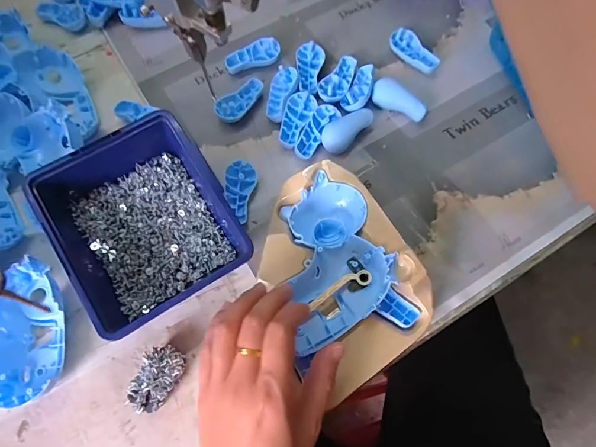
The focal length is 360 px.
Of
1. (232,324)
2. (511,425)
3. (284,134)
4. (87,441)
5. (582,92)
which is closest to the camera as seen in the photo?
(582,92)

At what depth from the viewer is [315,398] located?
244mm

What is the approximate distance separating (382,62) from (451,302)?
30.1 centimetres

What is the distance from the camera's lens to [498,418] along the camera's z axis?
0.459 metres

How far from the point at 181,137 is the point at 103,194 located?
0.096m

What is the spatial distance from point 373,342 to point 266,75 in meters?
0.339

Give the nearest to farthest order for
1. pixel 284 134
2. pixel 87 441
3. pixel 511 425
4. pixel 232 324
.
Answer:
1. pixel 232 324
2. pixel 87 441
3. pixel 284 134
4. pixel 511 425

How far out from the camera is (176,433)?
0.309m

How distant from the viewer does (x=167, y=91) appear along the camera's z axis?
441 millimetres

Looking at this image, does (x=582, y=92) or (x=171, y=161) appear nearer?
(x=582, y=92)

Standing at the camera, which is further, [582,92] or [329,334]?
[329,334]

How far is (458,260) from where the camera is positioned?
0.369 m

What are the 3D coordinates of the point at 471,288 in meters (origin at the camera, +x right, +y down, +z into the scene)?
(0.171, 0.064, 0.359)

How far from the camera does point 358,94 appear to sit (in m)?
0.429

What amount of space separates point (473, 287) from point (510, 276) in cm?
3.9

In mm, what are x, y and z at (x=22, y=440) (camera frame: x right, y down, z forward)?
(-239, 188, 303)

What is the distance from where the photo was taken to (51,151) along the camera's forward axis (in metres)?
0.371

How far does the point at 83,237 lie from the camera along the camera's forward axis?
1.089 ft

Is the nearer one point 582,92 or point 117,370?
point 582,92

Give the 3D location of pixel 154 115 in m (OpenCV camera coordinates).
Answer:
(-0.133, -0.100, 0.334)

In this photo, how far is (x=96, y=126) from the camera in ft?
1.323

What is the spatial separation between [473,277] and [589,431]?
899mm

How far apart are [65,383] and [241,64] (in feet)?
1.266
